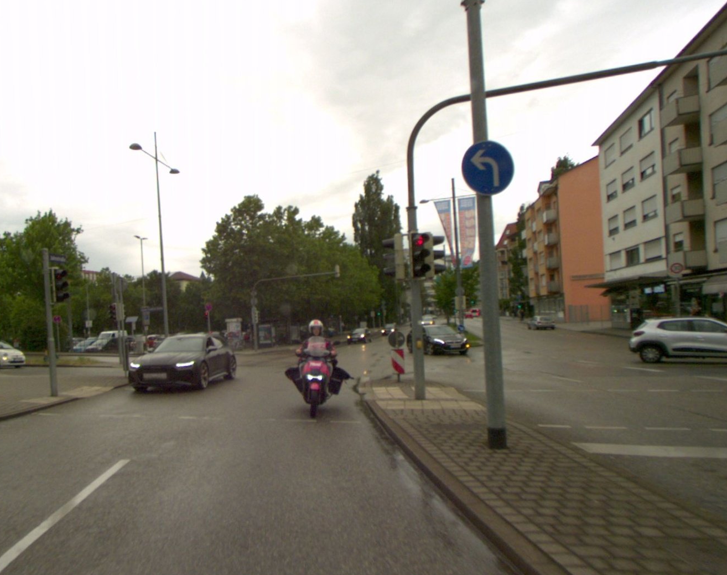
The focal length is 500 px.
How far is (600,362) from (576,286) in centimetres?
4888

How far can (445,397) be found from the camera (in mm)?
11433

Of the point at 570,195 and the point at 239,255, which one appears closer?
the point at 239,255

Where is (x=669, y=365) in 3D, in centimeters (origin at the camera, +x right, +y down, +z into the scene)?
(938, 262, 1898)

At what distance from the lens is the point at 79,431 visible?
7573 mm

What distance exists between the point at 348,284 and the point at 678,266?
32282 millimetres

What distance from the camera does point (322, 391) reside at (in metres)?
9.46

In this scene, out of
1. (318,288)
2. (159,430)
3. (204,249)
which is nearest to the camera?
(159,430)

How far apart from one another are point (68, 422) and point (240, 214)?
123ft

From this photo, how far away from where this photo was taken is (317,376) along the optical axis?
9.35 metres

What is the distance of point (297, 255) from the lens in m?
43.6

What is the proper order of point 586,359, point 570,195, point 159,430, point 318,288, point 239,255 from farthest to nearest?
point 570,195
point 318,288
point 239,255
point 586,359
point 159,430

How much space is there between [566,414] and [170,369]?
8358 millimetres

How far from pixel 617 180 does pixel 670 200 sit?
35.9 ft

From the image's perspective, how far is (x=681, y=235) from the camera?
37419 mm

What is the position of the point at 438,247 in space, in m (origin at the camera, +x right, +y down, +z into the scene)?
(1.19, -0.70, 9.86)

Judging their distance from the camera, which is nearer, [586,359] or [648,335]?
[648,335]

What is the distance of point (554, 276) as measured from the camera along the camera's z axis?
7169 centimetres

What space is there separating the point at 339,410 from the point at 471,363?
1180 cm

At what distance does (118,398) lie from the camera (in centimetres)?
1151

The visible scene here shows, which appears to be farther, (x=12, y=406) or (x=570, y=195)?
(x=570, y=195)

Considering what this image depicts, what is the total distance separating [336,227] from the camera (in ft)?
224

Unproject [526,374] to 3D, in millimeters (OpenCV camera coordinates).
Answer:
(4586, 2683, 16636)
